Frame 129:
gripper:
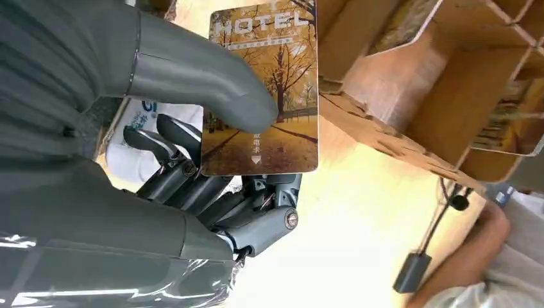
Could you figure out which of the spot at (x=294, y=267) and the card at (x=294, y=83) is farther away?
The spot at (x=294, y=267).
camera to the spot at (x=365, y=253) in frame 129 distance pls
Looks like 415 mm.
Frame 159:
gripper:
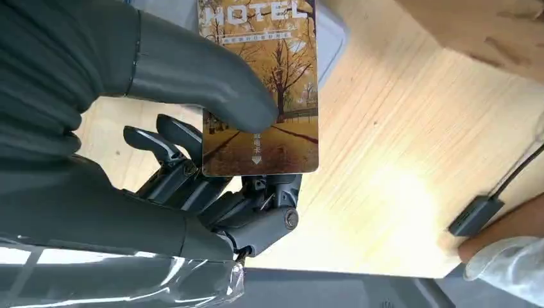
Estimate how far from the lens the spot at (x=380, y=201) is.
Close to 345 mm.
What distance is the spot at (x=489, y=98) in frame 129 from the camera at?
About 201 mm.
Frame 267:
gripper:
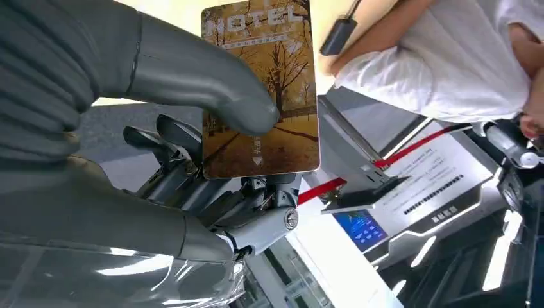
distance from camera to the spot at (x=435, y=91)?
The depth is 529 mm.
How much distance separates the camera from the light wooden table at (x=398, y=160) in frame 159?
Roughly 311 mm from the viewpoint.
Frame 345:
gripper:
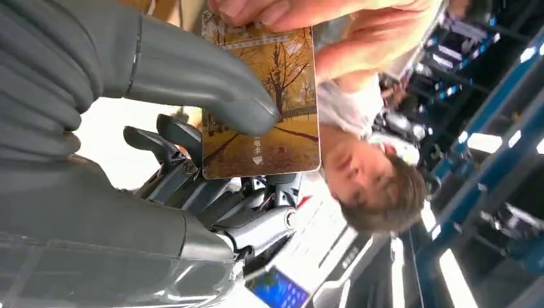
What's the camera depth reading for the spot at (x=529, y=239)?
I'd estimate 1839 mm.
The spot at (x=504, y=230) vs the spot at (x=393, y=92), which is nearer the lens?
The spot at (x=504, y=230).
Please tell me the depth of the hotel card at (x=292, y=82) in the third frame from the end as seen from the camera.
Approximately 120 mm.
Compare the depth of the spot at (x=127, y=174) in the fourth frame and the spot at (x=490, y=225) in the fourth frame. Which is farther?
The spot at (x=490, y=225) in the fourth frame is deeper.
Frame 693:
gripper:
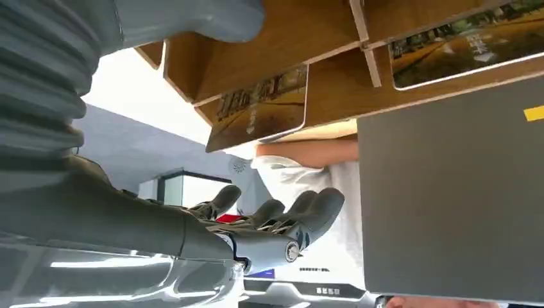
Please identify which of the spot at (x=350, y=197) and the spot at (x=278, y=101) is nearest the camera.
Should be the spot at (x=278, y=101).
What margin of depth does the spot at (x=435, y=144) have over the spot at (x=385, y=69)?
Just about 123 mm.
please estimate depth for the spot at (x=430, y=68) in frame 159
The camera is 252 mm from the spot at (x=430, y=68) in frame 159.
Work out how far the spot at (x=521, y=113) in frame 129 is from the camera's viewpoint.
About 177 mm.
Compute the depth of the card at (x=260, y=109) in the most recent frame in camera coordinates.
Looks like 135 mm.
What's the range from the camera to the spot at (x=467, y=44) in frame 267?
The spot at (x=467, y=44) in frame 267 sits about 523 mm away.
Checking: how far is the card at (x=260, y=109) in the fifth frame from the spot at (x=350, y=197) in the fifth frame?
About 454 mm, straight-line.
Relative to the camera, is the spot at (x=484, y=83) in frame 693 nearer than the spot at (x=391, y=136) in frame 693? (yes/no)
yes
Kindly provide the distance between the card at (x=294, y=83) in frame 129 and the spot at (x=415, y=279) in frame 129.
Best guess: 485 mm.
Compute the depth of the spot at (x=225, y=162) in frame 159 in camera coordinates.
Maybe 127 mm.
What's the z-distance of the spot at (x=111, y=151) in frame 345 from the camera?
The spot at (x=111, y=151) in frame 345 sits about 519 mm away.
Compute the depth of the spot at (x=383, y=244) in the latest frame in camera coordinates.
Somewhere near 249 mm.
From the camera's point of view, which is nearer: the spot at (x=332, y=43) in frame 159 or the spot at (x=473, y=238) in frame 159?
The spot at (x=332, y=43) in frame 159.
